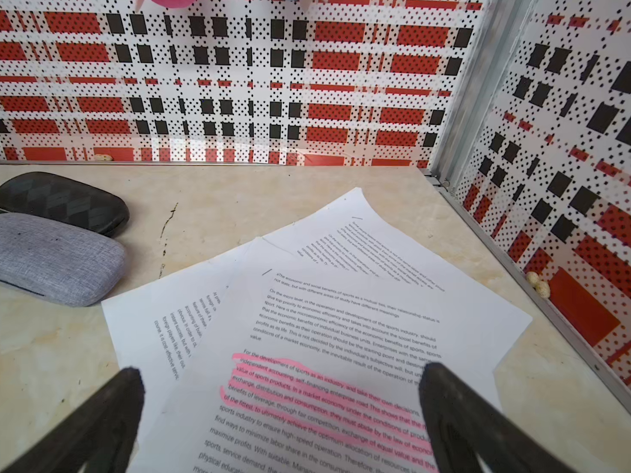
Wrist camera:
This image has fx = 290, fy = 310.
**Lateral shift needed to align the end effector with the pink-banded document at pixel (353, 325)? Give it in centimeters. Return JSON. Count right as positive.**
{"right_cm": 6.2}

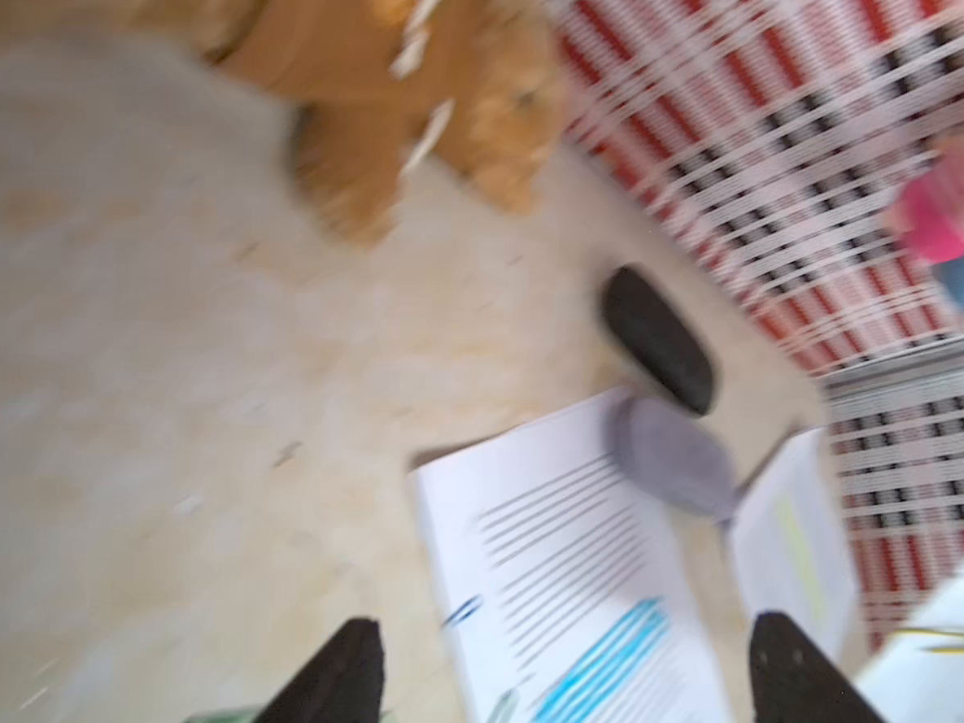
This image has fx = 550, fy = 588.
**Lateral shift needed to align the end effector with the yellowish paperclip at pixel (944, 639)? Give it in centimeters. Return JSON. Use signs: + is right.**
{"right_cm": 17.8}

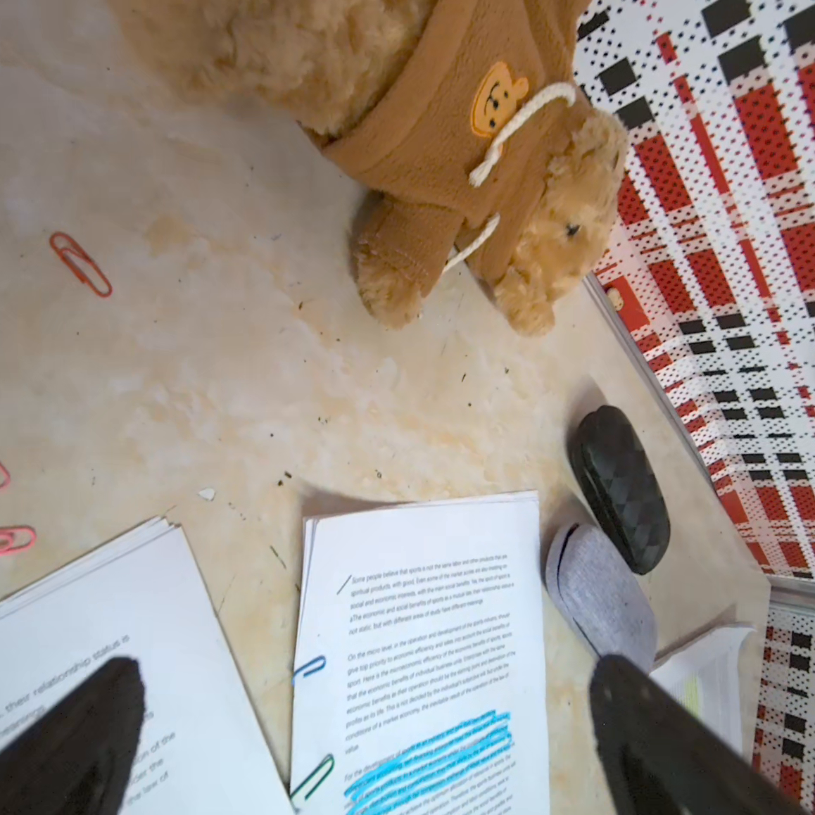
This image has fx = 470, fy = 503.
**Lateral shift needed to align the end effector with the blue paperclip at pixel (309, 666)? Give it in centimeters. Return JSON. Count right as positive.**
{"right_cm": -2.8}

